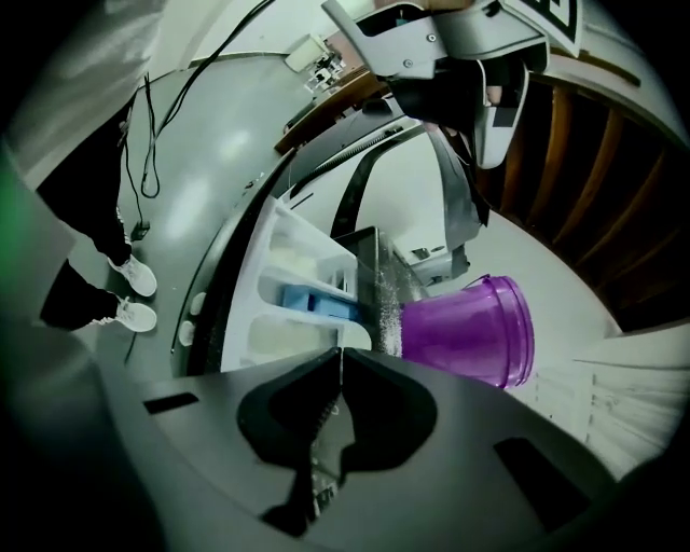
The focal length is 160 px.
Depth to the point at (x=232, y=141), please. 95 cm
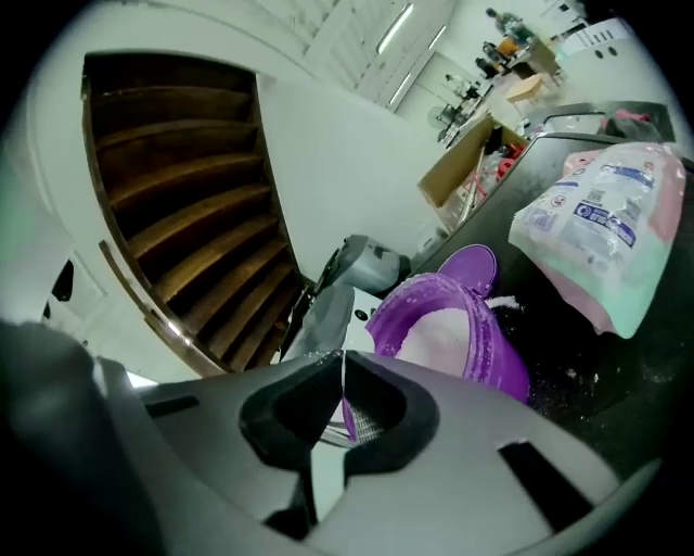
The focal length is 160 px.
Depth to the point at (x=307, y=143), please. 112 cm
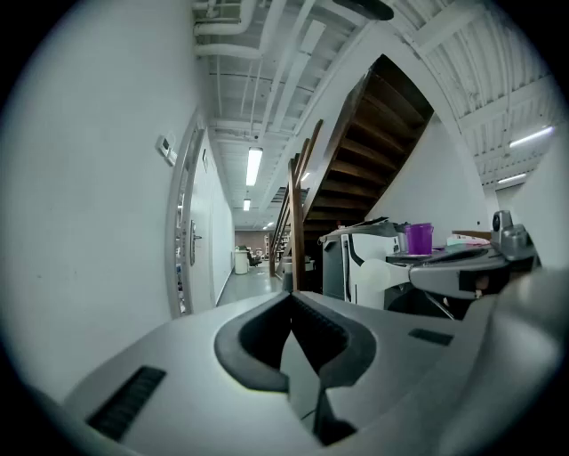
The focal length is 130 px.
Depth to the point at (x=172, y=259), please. 68 cm
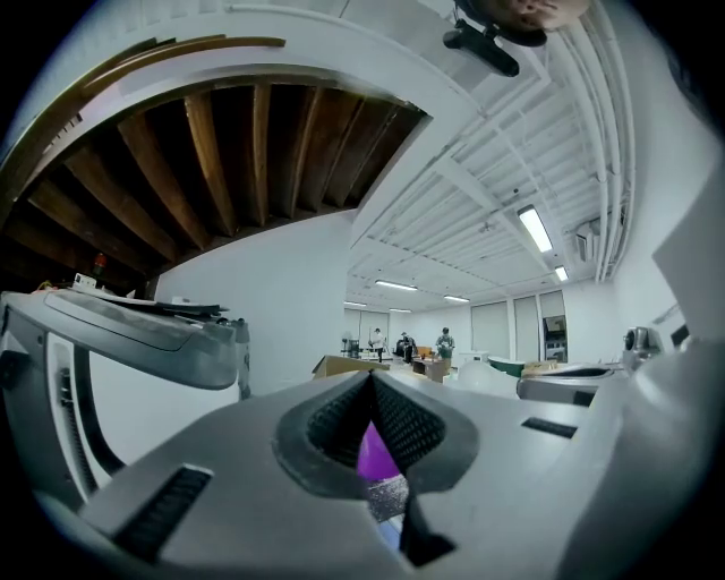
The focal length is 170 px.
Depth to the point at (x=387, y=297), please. 504 cm
